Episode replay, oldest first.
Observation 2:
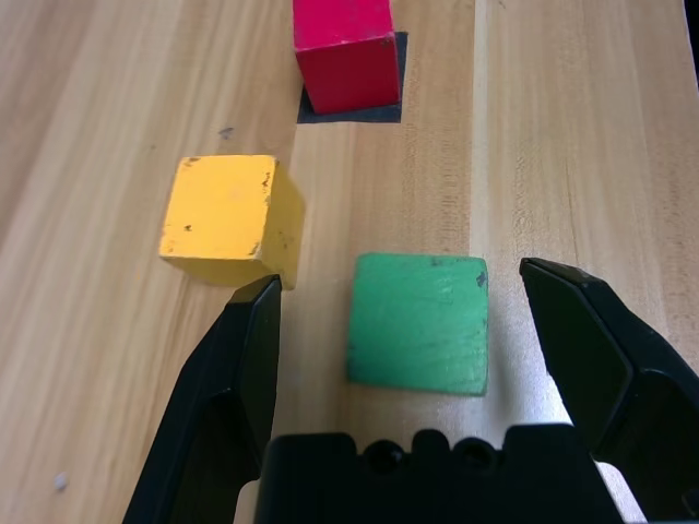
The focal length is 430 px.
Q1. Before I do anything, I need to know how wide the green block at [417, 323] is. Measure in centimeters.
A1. 4.2 centimeters.

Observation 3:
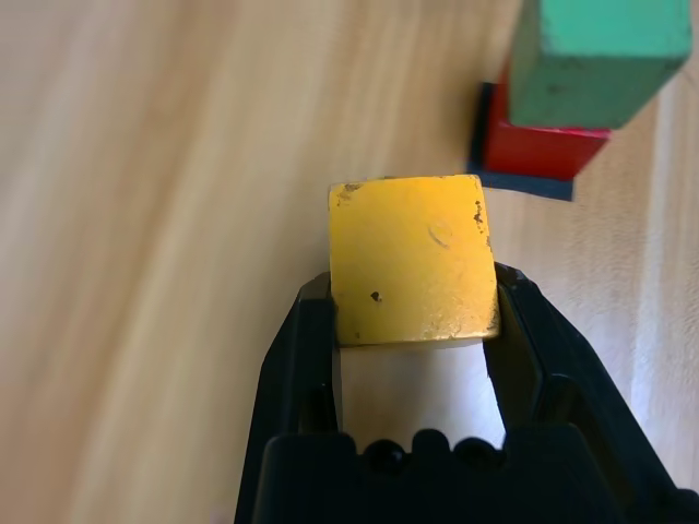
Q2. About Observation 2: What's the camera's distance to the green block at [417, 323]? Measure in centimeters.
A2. 13.1 centimeters.

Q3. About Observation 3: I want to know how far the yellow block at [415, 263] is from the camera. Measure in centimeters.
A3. 10.8 centimeters.

